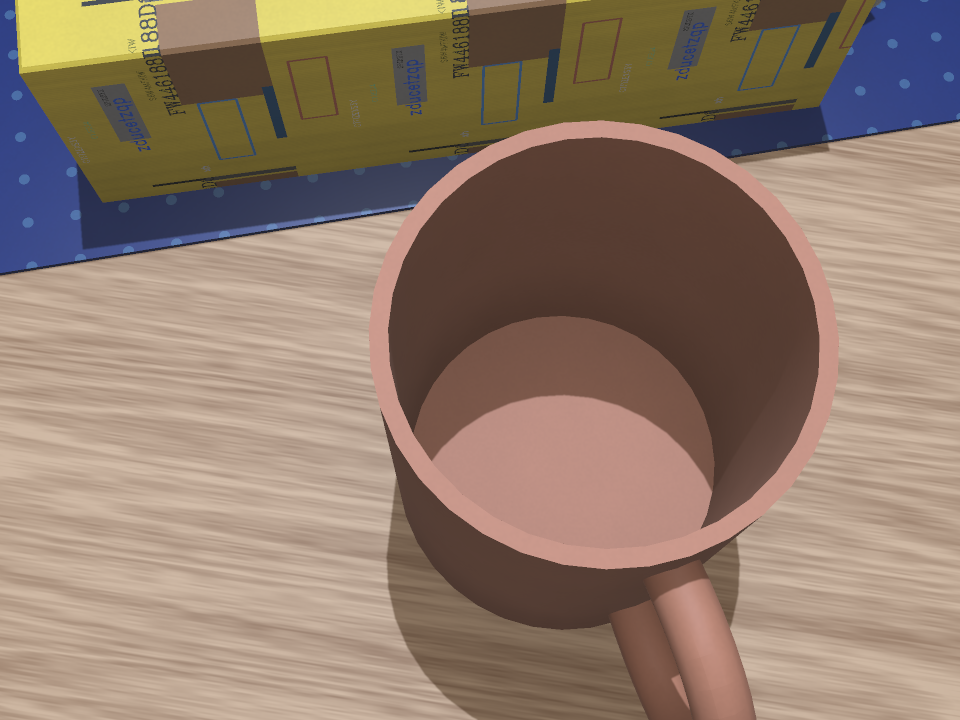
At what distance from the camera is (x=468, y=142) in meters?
0.309

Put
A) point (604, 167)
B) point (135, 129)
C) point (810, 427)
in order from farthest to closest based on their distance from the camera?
point (135, 129)
point (604, 167)
point (810, 427)

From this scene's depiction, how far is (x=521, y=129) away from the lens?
1.007 ft

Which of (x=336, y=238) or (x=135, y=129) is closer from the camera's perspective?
(x=135, y=129)

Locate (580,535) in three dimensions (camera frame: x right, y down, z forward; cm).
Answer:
(2.2, 3.8, 28.7)

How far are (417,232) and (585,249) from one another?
6.0cm

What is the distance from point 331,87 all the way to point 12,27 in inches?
3.95

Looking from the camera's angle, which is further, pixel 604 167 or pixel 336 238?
pixel 336 238

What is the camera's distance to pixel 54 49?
0.253 meters

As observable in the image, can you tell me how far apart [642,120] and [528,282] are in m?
0.060

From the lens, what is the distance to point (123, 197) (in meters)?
0.309

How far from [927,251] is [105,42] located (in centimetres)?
19.0

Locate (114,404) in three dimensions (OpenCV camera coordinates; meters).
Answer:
(-0.082, 0.010, 0.298)

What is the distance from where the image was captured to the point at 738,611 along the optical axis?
28.7 cm

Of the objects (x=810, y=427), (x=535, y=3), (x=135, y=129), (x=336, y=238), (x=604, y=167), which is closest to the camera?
(x=810, y=427)

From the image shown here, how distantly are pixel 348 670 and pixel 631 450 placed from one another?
0.255 feet

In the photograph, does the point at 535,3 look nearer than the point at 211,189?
Yes

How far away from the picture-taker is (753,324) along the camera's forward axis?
0.241m

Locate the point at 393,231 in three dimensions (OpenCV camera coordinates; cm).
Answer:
(-2.0, -3.0, 31.1)

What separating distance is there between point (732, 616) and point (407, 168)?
0.417 ft

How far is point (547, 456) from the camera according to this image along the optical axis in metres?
0.292

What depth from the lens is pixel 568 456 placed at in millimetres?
292

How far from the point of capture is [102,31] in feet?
0.833
